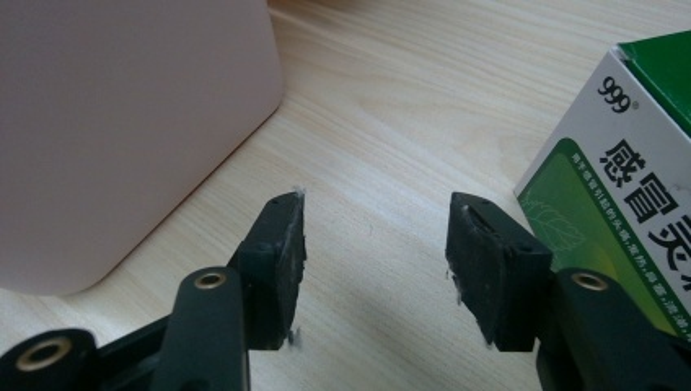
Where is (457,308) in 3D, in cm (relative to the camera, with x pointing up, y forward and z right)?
(-4.4, 13.8, 4.4)

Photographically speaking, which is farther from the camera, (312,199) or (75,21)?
(312,199)

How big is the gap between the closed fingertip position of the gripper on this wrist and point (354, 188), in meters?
0.056

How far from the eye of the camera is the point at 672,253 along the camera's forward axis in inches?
3.47

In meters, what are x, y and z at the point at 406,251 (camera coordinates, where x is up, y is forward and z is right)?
(-0.024, 0.150, 0.026)

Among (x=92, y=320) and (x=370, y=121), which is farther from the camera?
(x=370, y=121)

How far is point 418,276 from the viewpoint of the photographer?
0.475ft

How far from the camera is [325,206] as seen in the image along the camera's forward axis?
16.3cm

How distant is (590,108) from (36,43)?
0.157 m

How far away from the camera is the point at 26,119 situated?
9.9cm

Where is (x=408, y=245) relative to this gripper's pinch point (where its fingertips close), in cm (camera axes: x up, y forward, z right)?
(-1.5, 3.9, 1.8)

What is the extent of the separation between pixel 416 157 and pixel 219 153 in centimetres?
9.6

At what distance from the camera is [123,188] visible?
0.447 ft

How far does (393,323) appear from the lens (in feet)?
0.447

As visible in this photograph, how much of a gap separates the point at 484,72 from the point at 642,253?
13.6 centimetres

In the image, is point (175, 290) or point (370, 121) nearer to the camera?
point (175, 290)

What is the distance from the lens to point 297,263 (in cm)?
9.1

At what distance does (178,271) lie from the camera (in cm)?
15.2

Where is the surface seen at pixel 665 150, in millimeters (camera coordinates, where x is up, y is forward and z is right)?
(11, 86, 78)

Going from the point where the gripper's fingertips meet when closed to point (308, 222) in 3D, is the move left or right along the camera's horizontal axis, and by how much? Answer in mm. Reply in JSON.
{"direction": "left", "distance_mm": 25}

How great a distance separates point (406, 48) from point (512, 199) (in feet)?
0.373

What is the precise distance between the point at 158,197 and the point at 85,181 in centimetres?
3.3

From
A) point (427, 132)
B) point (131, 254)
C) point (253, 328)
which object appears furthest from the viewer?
point (427, 132)

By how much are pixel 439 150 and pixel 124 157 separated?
136 mm

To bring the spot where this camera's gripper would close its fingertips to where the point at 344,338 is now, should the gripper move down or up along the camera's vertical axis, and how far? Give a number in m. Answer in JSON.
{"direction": "down", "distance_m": 0.048}

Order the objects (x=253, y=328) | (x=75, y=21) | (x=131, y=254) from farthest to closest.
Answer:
(x=131, y=254)
(x=75, y=21)
(x=253, y=328)

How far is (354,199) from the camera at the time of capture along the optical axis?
16.4cm
